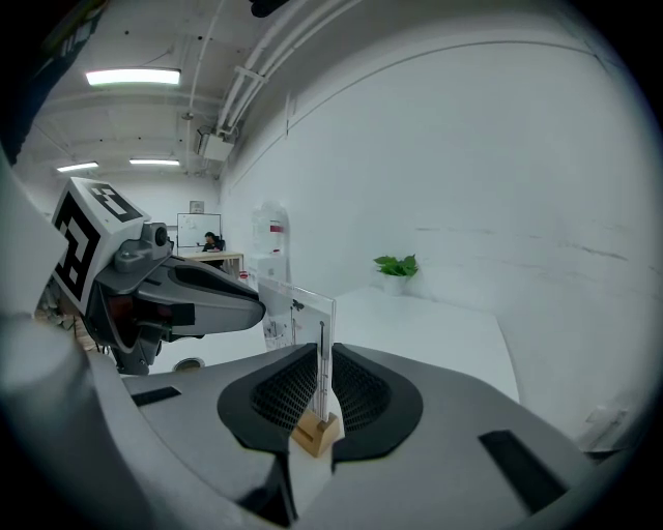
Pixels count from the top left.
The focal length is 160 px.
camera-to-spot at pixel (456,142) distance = 43 cm
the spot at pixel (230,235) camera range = 314 cm
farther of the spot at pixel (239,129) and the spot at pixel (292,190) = the spot at pixel (239,129)
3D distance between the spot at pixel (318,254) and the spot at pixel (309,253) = 11 cm
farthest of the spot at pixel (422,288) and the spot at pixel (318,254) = the spot at pixel (318,254)
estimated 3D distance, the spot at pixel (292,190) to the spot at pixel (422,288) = 122 cm
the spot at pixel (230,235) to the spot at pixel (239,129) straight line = 234 cm
